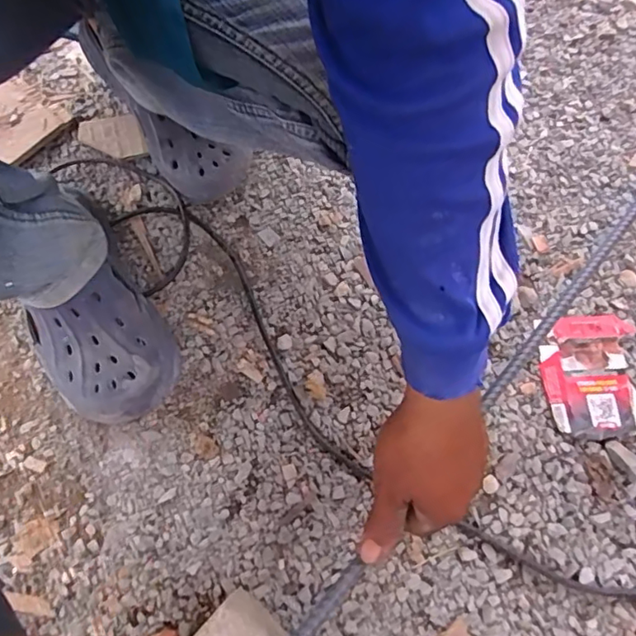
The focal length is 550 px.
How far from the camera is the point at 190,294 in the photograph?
1.854 feet

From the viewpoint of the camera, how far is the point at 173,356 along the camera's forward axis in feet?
1.68

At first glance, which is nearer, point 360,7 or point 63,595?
point 360,7

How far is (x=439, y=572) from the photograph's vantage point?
1.589 feet

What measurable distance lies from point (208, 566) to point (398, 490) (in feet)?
0.69

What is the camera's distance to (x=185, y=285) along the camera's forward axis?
567 millimetres

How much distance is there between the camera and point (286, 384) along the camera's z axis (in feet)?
1.74

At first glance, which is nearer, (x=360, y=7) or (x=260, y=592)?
(x=360, y=7)

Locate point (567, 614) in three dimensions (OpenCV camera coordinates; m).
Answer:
(0.199, 0.231, 0.468)

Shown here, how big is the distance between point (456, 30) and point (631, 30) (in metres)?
0.57

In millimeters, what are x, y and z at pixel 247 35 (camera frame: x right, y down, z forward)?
(-45, -181, 336)

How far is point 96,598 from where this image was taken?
1.581 feet

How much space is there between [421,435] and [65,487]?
1.118ft

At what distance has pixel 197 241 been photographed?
0.58 metres

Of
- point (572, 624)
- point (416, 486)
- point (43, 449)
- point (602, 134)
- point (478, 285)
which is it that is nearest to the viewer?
point (478, 285)

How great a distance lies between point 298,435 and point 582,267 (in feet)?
1.08

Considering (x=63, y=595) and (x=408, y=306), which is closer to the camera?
(x=408, y=306)

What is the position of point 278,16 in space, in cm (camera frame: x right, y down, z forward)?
(-2.5, -18.7, 32.4)

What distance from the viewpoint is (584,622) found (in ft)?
1.53

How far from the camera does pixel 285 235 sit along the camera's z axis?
0.59 meters

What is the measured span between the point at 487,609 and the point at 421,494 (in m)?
0.18

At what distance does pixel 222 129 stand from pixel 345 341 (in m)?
0.23

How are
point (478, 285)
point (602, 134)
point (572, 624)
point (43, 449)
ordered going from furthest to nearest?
1. point (602, 134)
2. point (43, 449)
3. point (572, 624)
4. point (478, 285)
